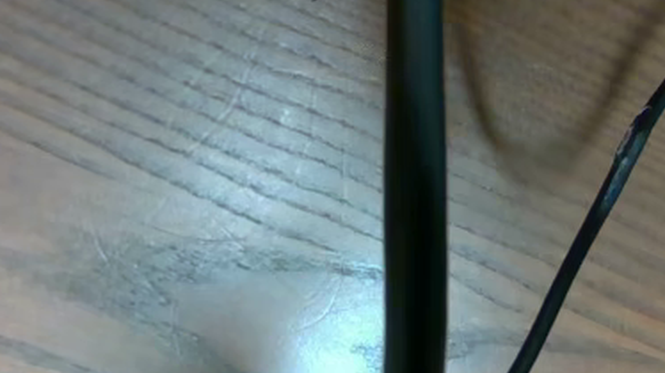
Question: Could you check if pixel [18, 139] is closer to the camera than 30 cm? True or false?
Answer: true

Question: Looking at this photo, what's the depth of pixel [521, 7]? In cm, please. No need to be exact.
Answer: ~15 cm

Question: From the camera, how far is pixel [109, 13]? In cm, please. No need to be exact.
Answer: ~16 cm

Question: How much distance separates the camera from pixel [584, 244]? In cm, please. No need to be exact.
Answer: ~17 cm

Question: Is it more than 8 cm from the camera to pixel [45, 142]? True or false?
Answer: true

